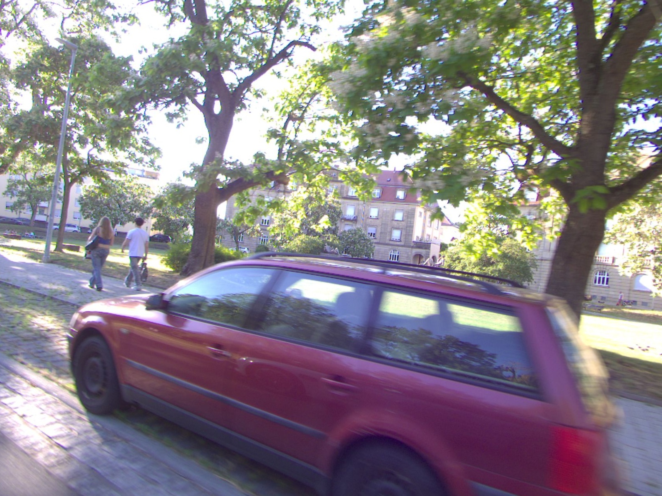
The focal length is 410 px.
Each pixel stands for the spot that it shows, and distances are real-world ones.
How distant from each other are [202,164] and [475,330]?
10.2 metres

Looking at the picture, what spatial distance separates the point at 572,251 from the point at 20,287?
1085 centimetres

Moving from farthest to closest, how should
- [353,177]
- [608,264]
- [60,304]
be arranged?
[608,264]
[353,177]
[60,304]

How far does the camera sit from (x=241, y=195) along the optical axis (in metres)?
13.9

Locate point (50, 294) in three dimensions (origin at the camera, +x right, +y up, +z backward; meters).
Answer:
(-5.45, -0.87, -8.16)

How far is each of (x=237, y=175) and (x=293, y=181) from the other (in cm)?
480

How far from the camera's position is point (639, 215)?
37.7 m

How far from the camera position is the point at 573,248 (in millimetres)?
6951

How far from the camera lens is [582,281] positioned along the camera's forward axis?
6.91 m

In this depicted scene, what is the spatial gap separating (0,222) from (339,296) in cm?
8236

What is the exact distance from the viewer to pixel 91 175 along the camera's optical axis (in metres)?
17.7

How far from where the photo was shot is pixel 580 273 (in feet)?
22.6

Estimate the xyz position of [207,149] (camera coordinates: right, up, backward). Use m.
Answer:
(-3.47, 2.69, -11.78)

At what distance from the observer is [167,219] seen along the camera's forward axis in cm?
6907

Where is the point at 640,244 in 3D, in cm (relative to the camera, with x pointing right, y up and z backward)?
(2858, 31, -3654)

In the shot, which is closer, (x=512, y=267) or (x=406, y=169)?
(x=406, y=169)

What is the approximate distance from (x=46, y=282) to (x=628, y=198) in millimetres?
12178

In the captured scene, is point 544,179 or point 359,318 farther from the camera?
point 544,179

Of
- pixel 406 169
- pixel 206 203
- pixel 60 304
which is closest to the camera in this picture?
pixel 406 169

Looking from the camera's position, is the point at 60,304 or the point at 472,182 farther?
the point at 60,304

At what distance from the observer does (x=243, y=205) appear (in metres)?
14.3

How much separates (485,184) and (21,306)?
338 inches

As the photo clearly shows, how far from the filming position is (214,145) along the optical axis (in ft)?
38.1
